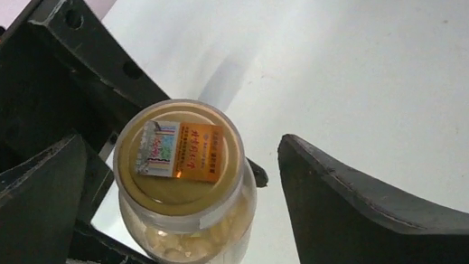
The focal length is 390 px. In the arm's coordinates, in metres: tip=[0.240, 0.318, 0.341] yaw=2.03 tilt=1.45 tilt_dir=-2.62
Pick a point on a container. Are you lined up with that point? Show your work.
Container: pixel (183, 174)
Going straight down, the gripper lands at: (181, 143)
Gap right in the picture ≈ 0.016 m
Gap up in the picture ≈ -0.024 m
Picture right, in the arm's axes = (cos(yaw), sin(yaw)) = (cos(2.03), sin(2.03)) = (-0.443, 0.896)
Picture up, in the arm's axes = (-sin(yaw), cos(yaw)) = (-0.896, -0.443)
Move = gap right × picture right + gap up × picture up = 0.016 × (-0.443, 0.896) + (-0.024) × (-0.896, -0.443) = (0.014, 0.025) m
Goal = tip + move = (0.240, 0.318) + (0.014, 0.025) = (0.254, 0.343) m
Length of the move = √(0.014² + 0.025²) = 0.029 m
Lined up (within 0.02 m)? 0.029 ≥ 0.02, so no
